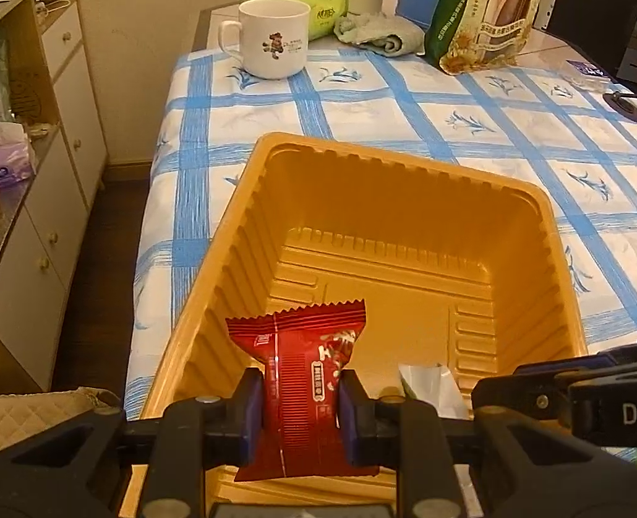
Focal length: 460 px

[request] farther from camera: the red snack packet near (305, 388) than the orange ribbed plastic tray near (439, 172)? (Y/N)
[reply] N
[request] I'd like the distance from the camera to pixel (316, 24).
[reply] 57.9 cm
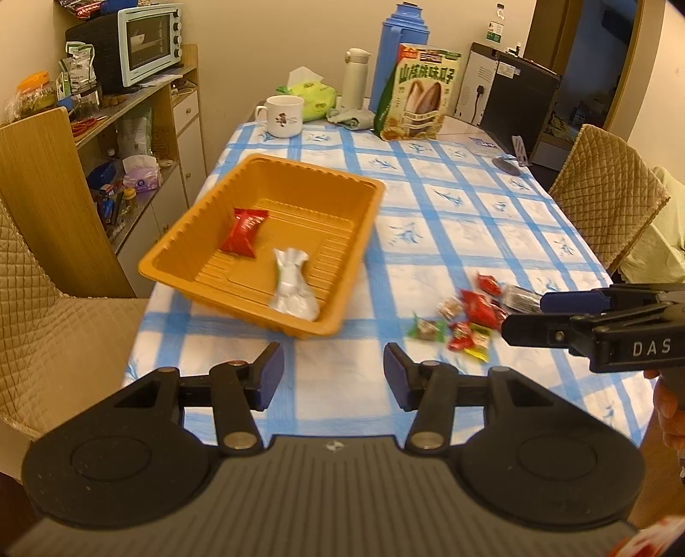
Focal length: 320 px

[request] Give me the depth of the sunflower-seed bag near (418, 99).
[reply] 64.6 cm
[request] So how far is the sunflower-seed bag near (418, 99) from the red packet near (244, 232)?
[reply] 53.3 cm
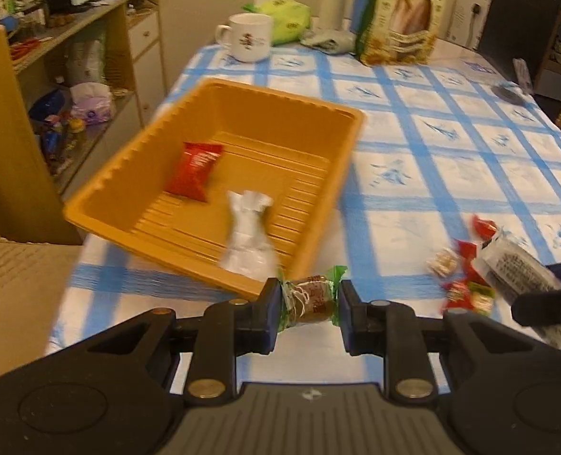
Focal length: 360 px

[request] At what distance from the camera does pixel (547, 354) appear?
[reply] 5.9 cm
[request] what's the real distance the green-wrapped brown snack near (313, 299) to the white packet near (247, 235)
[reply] 16.9 cm
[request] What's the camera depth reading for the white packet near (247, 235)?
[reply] 30.7 cm
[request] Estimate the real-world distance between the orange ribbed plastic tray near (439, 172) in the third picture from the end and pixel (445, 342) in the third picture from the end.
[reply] 11.6 cm
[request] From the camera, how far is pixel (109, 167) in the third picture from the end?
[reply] 139.4 cm
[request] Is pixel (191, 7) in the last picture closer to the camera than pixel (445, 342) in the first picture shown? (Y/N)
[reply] N
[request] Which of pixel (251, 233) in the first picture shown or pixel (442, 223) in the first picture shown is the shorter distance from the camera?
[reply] Pixel (251, 233) in the first picture shown
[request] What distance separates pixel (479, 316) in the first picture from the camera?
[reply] 30.7 cm
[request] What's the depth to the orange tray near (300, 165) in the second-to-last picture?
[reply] 44.9 cm
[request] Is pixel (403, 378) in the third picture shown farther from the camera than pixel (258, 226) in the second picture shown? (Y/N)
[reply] N
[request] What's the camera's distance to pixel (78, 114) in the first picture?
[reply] 109.5 cm
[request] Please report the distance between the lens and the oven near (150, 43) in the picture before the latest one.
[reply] 83.0 cm
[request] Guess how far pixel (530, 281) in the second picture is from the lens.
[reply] 42.9 cm
